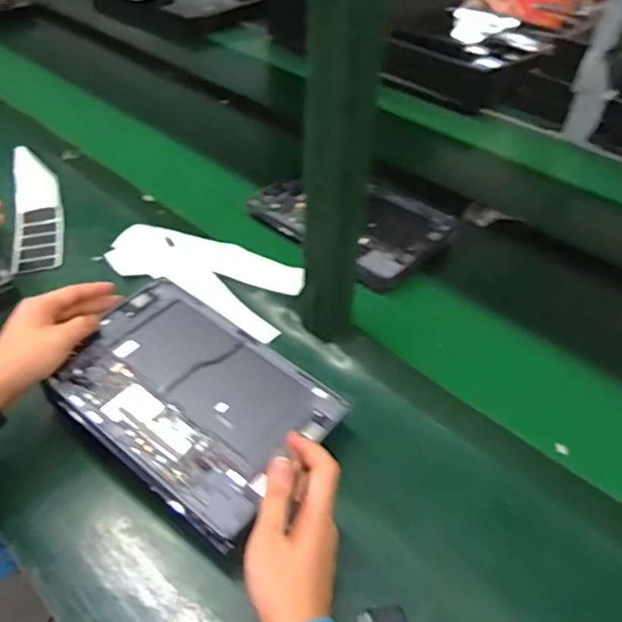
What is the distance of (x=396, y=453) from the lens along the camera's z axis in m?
0.526

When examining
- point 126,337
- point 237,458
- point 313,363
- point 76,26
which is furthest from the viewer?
point 76,26

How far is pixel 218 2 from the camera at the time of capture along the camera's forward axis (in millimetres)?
1511

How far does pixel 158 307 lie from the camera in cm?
59.1

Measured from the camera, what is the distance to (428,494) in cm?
50.2

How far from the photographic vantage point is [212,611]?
439mm

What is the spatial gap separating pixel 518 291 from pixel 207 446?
0.711 metres

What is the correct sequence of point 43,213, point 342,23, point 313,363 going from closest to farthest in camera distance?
point 342,23, point 313,363, point 43,213

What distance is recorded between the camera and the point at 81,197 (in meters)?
0.828

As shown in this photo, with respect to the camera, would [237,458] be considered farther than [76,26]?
No

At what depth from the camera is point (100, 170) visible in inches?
34.55

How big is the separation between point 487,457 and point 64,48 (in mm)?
1423

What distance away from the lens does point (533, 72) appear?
3.502ft

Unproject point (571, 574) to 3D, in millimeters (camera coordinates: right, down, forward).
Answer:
(214, 217, 466)

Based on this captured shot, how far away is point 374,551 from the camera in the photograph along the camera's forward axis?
460mm

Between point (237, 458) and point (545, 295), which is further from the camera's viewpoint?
point (545, 295)

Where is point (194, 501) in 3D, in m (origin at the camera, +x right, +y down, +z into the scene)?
(-0.093, 0.151, 0.452)

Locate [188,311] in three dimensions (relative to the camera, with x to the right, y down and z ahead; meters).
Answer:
(-0.127, 0.000, 0.589)

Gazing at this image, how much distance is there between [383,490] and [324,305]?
19.2cm

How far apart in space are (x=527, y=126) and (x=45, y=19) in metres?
1.172

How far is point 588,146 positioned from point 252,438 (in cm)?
86.1

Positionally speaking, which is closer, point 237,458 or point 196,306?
point 237,458

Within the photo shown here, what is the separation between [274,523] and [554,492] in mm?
290
